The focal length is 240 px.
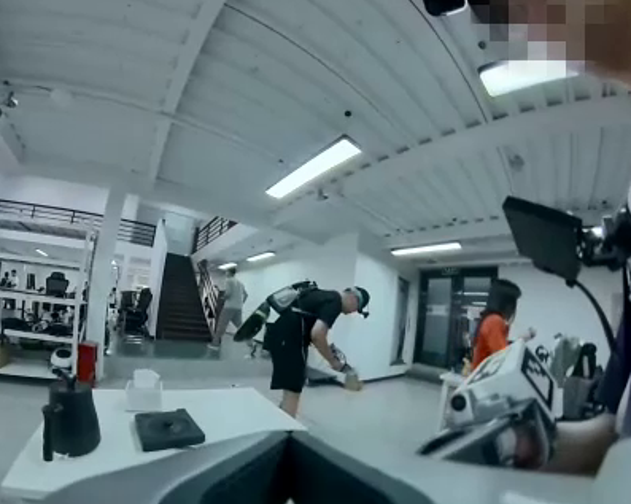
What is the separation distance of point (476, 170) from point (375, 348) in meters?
3.274

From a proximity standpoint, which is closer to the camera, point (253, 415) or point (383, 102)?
point (253, 415)

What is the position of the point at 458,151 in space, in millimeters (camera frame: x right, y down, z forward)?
(1236, -908, 1990)

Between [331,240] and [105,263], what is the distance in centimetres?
364.2

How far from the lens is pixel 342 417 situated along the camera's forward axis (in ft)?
7.846

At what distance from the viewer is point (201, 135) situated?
228.7 centimetres

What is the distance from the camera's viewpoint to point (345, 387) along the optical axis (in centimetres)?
348.6

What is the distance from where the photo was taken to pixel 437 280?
5.212 meters

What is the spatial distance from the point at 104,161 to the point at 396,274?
17.224 feet

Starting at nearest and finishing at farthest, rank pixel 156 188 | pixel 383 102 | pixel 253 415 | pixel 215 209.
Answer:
1. pixel 253 415
2. pixel 383 102
3. pixel 156 188
4. pixel 215 209

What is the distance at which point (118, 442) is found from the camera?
0.350m

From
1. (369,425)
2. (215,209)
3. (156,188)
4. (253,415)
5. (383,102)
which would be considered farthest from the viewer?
(215,209)

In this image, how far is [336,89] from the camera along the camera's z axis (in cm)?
179.2

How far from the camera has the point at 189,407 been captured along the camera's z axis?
0.657 m

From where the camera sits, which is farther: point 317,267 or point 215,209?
point 317,267

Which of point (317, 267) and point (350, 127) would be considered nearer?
point (350, 127)

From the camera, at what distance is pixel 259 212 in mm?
3986

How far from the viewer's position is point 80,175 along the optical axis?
232.7cm

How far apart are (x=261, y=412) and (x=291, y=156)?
2522mm

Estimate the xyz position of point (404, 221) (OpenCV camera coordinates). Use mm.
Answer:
(1416, -509, 3880)

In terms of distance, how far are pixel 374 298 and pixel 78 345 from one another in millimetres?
4468

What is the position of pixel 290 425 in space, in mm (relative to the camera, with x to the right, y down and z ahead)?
(-73, 570, 658)

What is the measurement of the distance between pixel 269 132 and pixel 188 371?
3.325 meters
